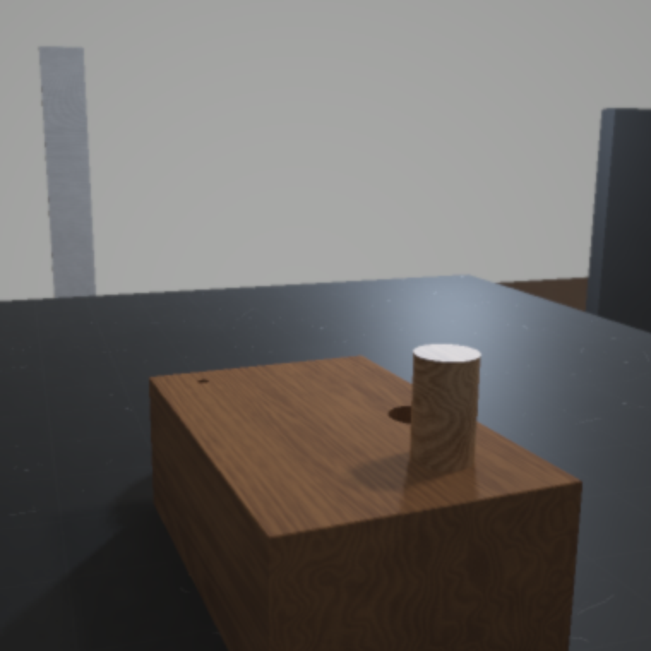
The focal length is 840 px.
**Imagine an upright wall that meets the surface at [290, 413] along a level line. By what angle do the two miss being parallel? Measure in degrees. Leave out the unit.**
90

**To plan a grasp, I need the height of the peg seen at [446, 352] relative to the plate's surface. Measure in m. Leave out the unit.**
0.04

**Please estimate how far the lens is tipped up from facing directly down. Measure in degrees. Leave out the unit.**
77

